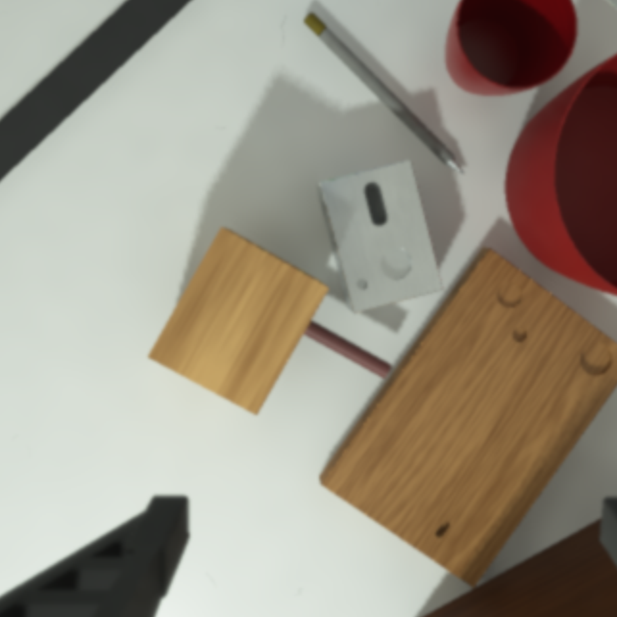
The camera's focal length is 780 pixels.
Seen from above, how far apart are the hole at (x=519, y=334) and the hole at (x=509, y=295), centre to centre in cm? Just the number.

2.7

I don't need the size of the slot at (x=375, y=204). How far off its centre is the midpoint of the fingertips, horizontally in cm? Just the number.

8.2

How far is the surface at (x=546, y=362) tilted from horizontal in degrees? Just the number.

0

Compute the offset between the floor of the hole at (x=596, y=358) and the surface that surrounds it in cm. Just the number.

0.5

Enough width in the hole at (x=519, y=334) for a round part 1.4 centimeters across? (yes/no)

no

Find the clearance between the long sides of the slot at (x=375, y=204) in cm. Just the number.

1.0

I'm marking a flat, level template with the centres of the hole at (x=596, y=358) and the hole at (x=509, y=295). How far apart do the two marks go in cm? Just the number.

7.5

